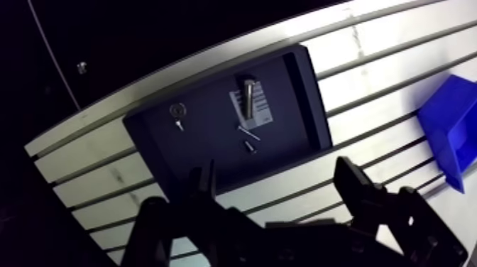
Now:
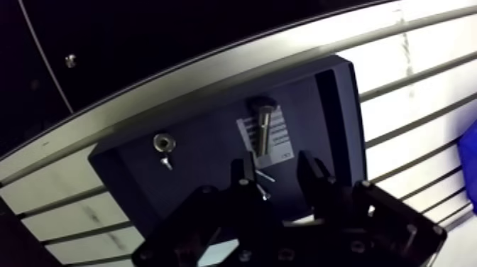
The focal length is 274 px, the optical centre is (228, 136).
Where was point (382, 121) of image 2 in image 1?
[342, 93]
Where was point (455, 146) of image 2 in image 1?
[415, 118]
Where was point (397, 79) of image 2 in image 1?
[351, 60]
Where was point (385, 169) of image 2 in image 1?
[348, 136]
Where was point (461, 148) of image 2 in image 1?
[421, 120]
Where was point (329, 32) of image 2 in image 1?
[293, 28]
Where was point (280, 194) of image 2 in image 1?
[264, 152]
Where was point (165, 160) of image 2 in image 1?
[178, 122]
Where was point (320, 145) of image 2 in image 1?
[292, 111]
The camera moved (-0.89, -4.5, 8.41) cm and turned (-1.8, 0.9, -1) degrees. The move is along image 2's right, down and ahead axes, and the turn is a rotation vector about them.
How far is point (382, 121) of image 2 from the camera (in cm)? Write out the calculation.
Same point in image 1: (342, 93)
Lens distortion: too large to triangulate
Depth by eye ≈ 22.4 cm
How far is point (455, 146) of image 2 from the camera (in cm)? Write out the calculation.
Same point in image 1: (415, 118)
Lens distortion: too large to triangulate
Depth by eye ≈ 24.4 cm
